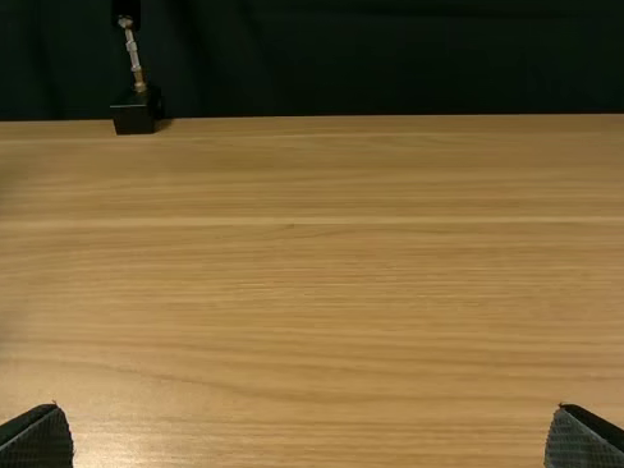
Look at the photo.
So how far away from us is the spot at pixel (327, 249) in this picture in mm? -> 384 mm
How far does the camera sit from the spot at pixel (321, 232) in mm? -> 403 mm
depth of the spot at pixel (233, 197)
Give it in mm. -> 452 mm
